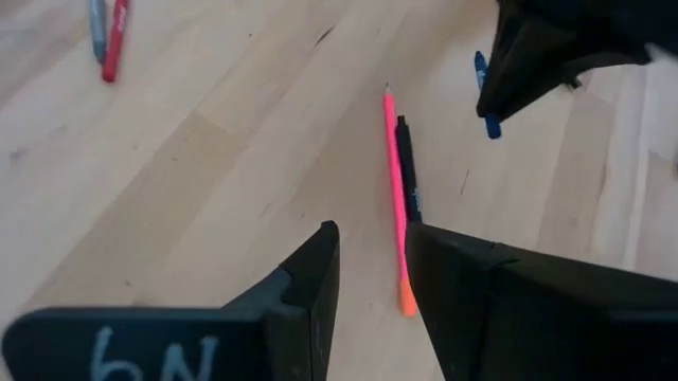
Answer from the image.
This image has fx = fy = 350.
Moving the gripper 20 cm ahead, are its fingertips carried past the pink pencil at column 400, row 216? Return a boolean. True
Up or down in the image: which way must the pink pencil at column 400, row 216 move to reach the black pen at column 404, row 139? Up.
What lateral direction should the gripper take to retreat from the black pen at column 404, row 139? Left.
Based on the image, should the gripper go right or left to steer clear of the pink pencil at column 400, row 216? Left.
Will the fingertips stop short of the black pen at column 404, row 139 if the gripper is pushed forward 40 cm? Return a boolean. False
